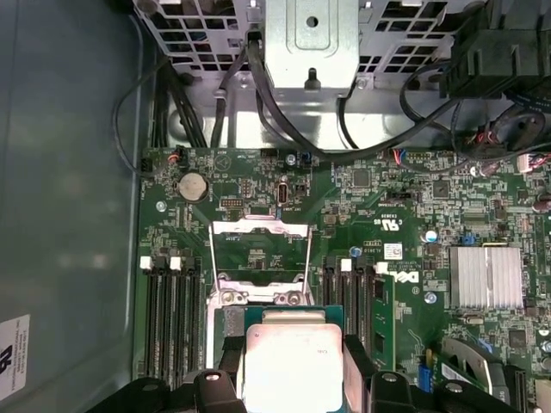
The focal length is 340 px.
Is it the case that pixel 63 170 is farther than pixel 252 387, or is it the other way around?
pixel 63 170

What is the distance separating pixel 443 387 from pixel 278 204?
16.5 centimetres

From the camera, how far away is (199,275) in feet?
0.796

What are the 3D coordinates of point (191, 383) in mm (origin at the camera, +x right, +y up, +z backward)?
(-26, -55, -108)

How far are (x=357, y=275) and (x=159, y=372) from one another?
0.154 m

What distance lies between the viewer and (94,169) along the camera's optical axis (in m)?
0.195

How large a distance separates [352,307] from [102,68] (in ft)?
0.727

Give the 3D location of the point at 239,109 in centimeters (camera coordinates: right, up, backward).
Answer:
(-2.7, 8.0, -27.1)

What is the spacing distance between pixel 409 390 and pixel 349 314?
0.140 meters

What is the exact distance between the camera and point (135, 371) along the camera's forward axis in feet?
0.783

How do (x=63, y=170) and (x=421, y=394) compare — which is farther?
(x=63, y=170)

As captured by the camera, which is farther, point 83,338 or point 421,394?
point 83,338

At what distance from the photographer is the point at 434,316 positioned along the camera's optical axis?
241 mm

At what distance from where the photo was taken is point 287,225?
0.239m

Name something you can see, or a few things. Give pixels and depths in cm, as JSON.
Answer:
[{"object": "thin silvery cpu cover", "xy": [259, 259], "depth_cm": 24.5}]

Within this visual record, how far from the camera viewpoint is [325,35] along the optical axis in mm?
174

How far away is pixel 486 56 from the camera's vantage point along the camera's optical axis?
0.588 feet

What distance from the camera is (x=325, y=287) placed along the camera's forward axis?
240mm
